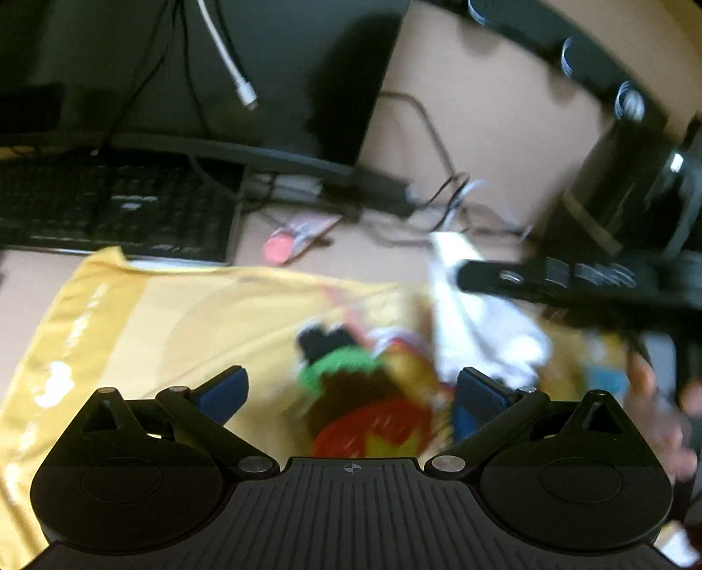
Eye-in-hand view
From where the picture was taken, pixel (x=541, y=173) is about four hundred forty-four millimetres away.
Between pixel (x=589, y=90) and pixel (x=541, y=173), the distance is one hundred seventy millimetres.
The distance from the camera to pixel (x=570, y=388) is three hundred four millimetres.
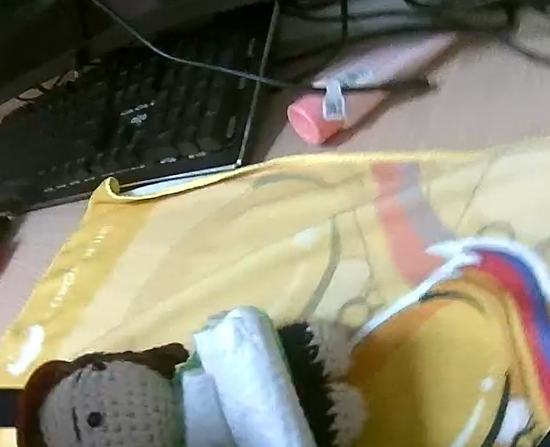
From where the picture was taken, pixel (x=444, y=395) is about one hundred seventy-six millimetres away.
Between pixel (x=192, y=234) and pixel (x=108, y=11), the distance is one hundred seventy-one millimetres.
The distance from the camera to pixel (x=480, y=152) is two hundred forty-seven millimetres.
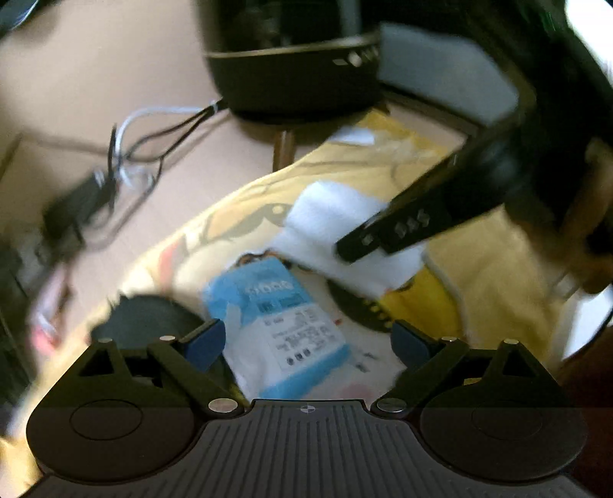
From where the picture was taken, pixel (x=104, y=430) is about thirty-nine millimetres away.
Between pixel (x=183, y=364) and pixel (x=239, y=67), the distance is two hundred fifty-five millimetres.
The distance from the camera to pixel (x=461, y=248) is two hundred forty-one millimetres.
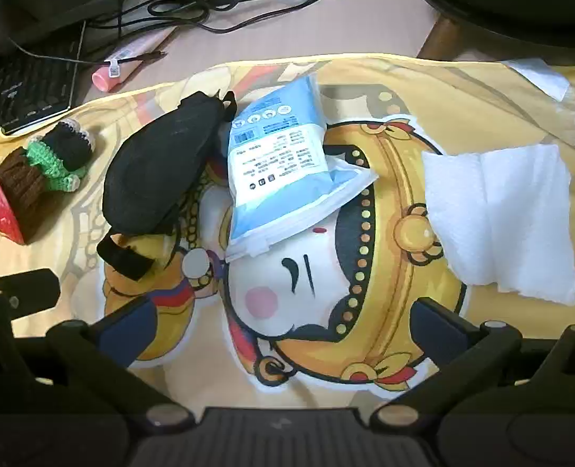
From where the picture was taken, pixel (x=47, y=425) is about forty-seven millimetres away.
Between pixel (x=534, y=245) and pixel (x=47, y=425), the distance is two hundred thirty millimetres.
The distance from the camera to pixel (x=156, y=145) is two hundred ninety millimetres.
